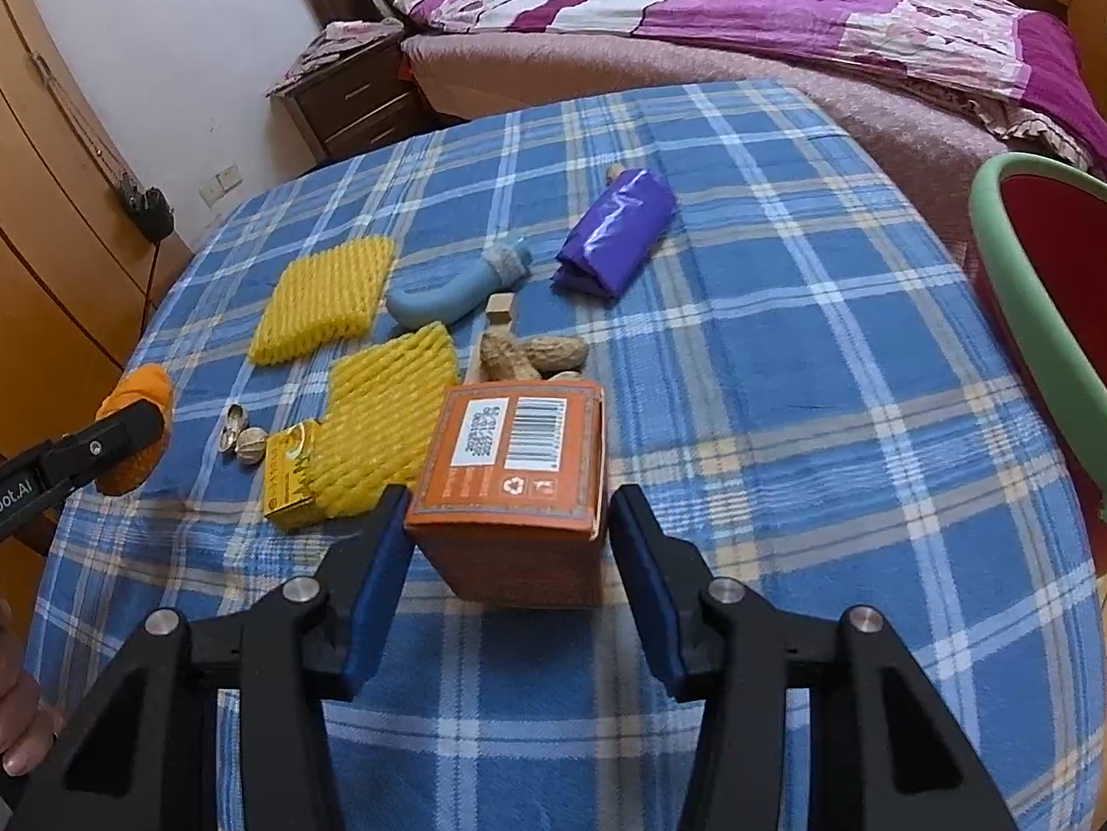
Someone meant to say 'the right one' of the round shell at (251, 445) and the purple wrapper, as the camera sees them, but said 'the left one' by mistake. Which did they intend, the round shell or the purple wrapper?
The purple wrapper

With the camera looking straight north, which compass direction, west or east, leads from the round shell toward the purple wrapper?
East

